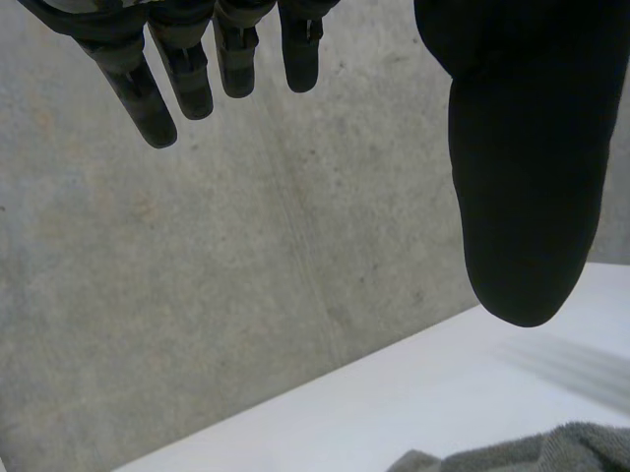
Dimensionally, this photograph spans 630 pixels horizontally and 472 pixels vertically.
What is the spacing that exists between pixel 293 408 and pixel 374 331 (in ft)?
0.747

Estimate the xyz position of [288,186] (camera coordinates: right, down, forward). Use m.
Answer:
(-0.051, -0.101, 0.736)

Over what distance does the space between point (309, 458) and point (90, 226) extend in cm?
50.0

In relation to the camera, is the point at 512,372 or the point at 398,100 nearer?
the point at 512,372

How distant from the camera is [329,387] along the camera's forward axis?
2.309ft

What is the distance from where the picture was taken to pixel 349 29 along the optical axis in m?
0.766

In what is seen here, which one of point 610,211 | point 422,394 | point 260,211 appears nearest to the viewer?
point 422,394

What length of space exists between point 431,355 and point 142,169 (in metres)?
0.610

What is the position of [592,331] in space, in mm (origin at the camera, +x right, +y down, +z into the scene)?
(456, 153, 632)

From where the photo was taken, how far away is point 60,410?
62.9cm

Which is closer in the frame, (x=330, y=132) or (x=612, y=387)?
(x=612, y=387)

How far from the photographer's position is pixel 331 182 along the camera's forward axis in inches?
29.96

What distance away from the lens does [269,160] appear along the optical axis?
72.3 cm

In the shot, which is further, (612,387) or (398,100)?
(398,100)

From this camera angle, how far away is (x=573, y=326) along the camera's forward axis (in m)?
0.664

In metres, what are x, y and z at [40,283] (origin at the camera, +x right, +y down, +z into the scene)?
(-0.443, 0.072, 0.617)

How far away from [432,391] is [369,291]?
24.9 centimetres

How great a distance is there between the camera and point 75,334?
63.3 cm

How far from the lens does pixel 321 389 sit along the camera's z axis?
27.90 inches

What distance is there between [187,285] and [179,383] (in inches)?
6.93

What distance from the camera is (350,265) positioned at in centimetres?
77.7

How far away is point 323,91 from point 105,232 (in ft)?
1.548

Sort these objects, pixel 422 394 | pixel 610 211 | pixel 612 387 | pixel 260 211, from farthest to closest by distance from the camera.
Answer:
pixel 610 211 → pixel 260 211 → pixel 422 394 → pixel 612 387
